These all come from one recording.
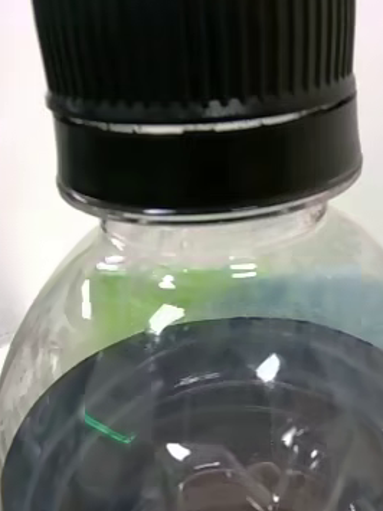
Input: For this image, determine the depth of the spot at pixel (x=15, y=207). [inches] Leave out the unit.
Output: 35.3
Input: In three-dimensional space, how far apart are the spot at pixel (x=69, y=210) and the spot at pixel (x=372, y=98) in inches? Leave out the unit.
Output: 18.4
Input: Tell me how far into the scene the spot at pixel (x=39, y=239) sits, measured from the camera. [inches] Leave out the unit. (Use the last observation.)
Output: 34.2
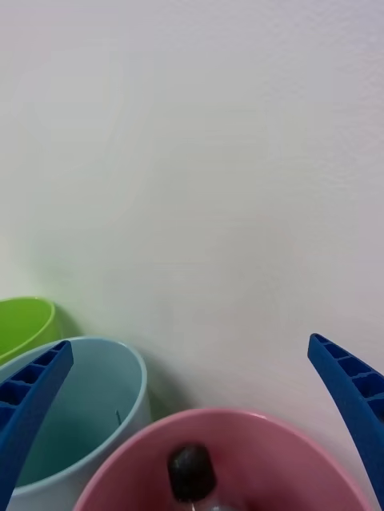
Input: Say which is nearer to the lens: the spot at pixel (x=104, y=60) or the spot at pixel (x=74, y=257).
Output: spot at pixel (x=104, y=60)
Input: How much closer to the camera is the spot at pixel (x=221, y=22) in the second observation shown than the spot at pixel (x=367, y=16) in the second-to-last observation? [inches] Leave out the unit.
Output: 9.5
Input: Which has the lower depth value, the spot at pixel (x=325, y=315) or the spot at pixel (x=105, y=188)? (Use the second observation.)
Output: spot at pixel (x=325, y=315)
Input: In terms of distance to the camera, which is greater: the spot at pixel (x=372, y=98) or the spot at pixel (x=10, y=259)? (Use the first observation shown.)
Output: spot at pixel (x=10, y=259)
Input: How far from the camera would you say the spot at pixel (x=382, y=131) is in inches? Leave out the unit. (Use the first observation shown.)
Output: 17.0
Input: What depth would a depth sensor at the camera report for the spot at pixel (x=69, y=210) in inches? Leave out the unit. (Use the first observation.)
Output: 30.9
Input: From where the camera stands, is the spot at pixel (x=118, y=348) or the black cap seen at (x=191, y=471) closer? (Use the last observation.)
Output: black cap seen at (x=191, y=471)
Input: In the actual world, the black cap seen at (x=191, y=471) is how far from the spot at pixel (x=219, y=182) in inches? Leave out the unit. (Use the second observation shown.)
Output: 8.4
